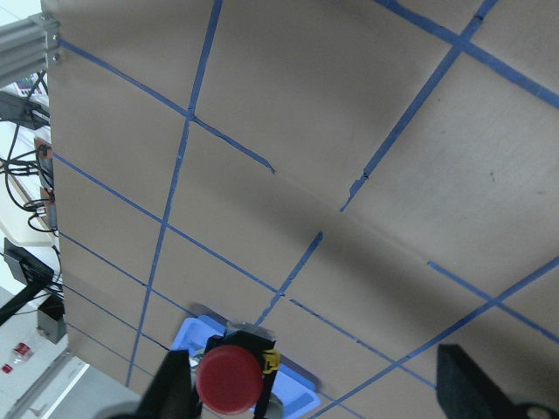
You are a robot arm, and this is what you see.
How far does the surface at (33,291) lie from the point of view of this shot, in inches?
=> 48.6in.
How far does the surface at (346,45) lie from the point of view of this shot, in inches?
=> 16.2in.
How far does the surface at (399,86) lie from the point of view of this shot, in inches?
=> 16.4in.
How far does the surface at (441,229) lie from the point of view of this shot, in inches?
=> 19.8in.
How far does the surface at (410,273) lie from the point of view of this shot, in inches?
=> 22.3in.
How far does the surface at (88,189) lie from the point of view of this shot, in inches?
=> 29.5in.
